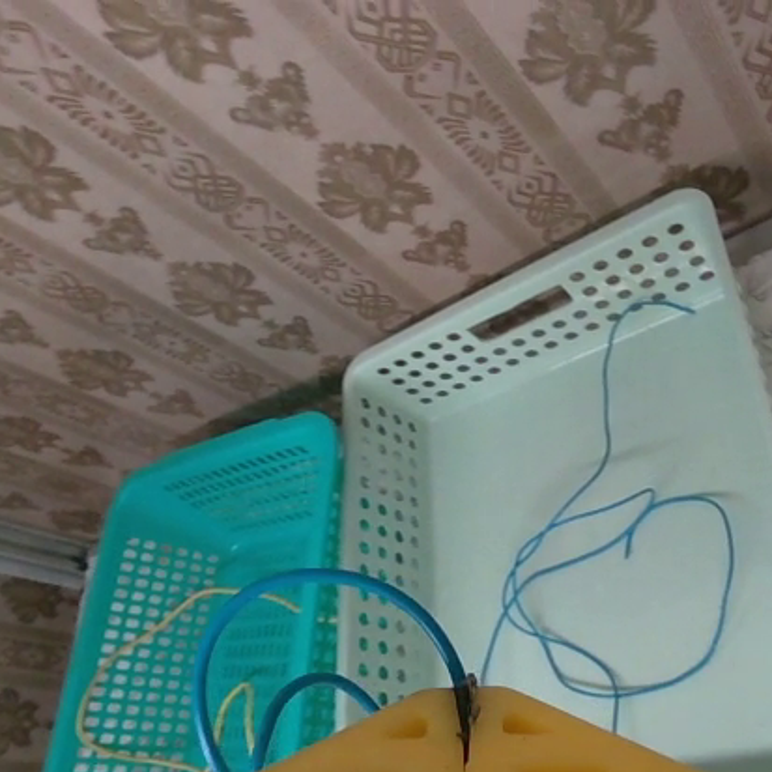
Suppose the patterned wallpaper at 142,215 gets bumped leftward in the photo. Does that move it toward the centre?

no

For a narrow frame that holds only half the photo, right or left, which half should go in so the patterned wallpaper at 142,215 is included?

left

